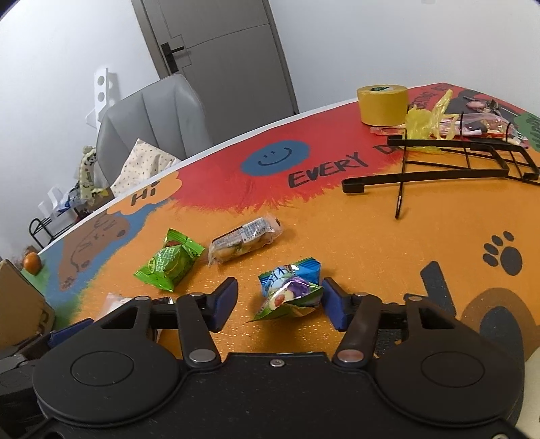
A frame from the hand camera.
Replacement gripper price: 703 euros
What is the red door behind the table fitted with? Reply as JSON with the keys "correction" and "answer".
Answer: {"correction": "The door is grey, not red.", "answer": "a dark handle"}
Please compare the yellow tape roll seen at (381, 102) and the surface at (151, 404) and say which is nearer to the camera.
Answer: the surface at (151, 404)
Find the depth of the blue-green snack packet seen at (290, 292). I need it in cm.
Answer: ~12.6 centimetres
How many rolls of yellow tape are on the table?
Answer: Just one
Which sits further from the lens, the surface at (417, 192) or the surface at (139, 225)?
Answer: the surface at (139, 225)
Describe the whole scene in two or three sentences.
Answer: A table with a brightly painted top in orange, red, blue and black holds several small packets, a roll of tape and a black metal frame. Black gripper parts fill the bottom of the view. Behind the table are a grey chair, a grey door and pale walls.
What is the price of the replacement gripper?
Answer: 703 euros
